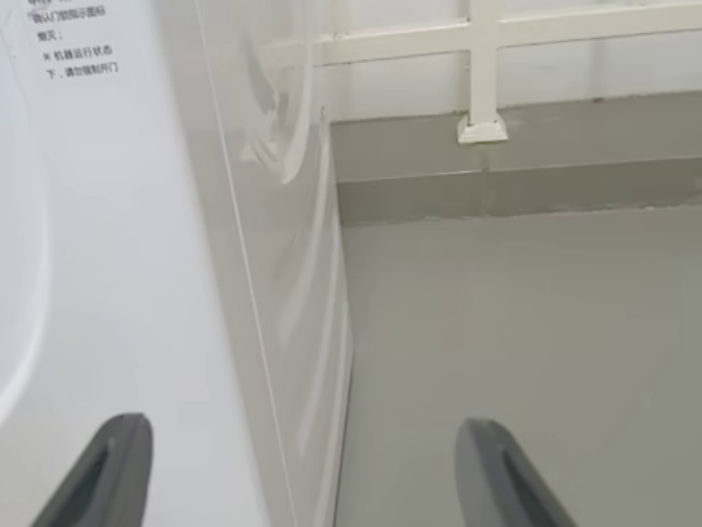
Q: Guess how far pixel (550, 336) is from the lens. Roughly is fine.
A: It's 0.85 meters away.
Q: the depth at pixel (450, 270)? Roughly is fine.
A: Roughly 1.00 meters.
Q: Find the distance between pixel (187, 46) and the camera. Roughly is fine.
A: Somewhere near 0.30 meters.
Q: Estimate depth: pixel (459, 399). Roughly is fine.
A: 0.77 meters, roughly.
Q: Pixel (663, 104) — depth? Roughly is fine.
A: Maybe 1.16 meters.
